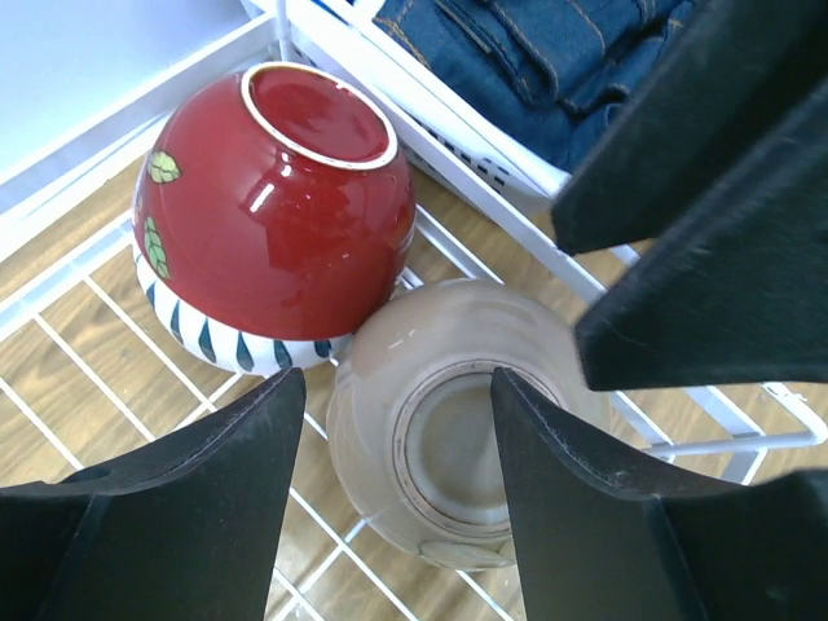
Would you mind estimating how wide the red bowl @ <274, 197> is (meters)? Approximately 0.097 m.
